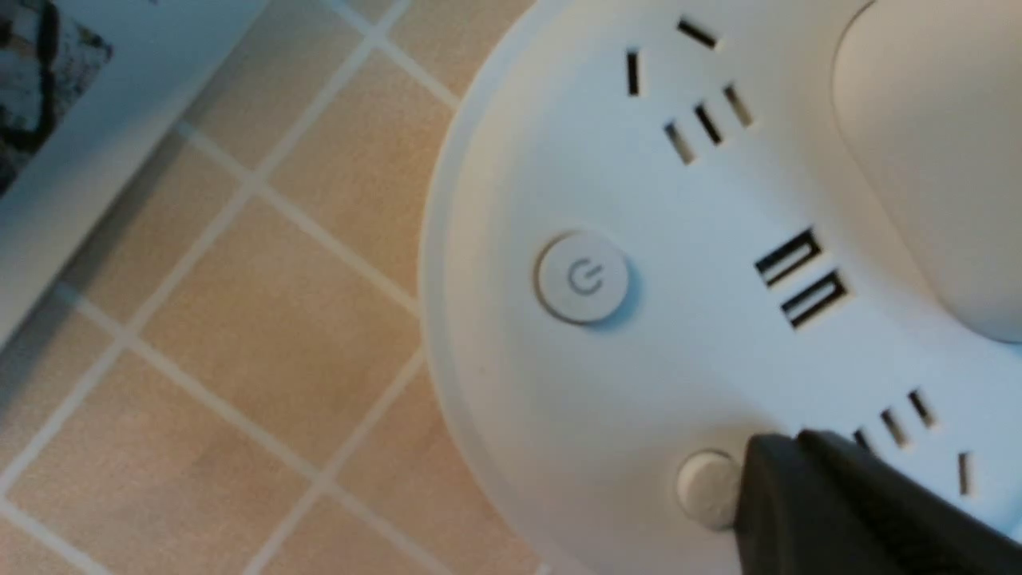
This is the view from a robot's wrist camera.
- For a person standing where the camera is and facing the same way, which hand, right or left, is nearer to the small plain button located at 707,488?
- right
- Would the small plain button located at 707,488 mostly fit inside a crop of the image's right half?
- yes
